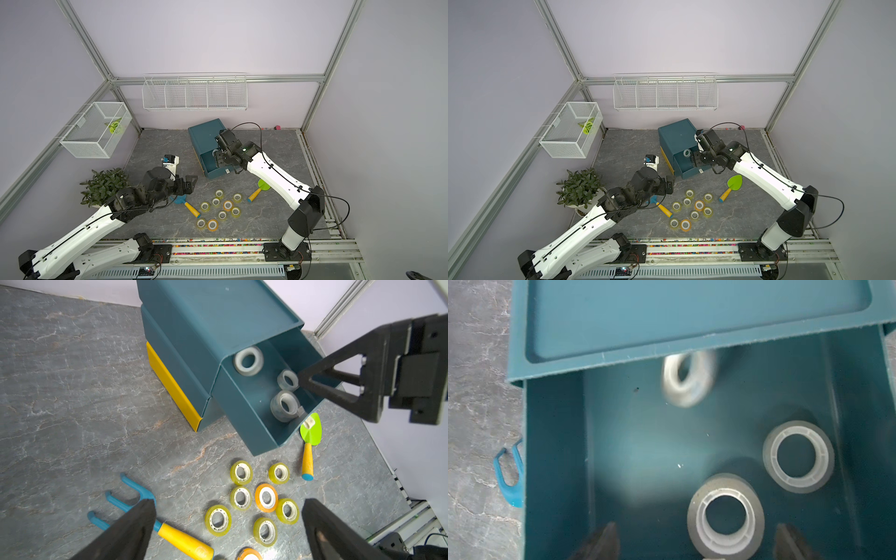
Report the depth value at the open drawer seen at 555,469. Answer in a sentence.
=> Seen from the camera, the open drawer seen at 555,469 lies at a depth of 0.155m.
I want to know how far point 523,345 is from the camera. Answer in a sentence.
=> From the viewpoint of this photo, point 523,345 is 0.128m away.
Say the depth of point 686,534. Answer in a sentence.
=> Seen from the camera, point 686,534 lies at a depth of 0.176m.
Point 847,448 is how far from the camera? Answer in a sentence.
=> In this image, the depth of point 847,448 is roughly 0.155m.
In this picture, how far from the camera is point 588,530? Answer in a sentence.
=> Measured from the camera, point 588,530 is 0.184m away.
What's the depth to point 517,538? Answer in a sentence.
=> As far as I can tell, point 517,538 is 0.371m from the camera.
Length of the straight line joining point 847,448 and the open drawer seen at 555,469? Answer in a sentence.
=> The distance of point 847,448 from the open drawer seen at 555,469 is about 0.178m.
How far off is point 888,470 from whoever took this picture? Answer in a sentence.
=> The distance from the camera to point 888,470 comes out to 0.123m.
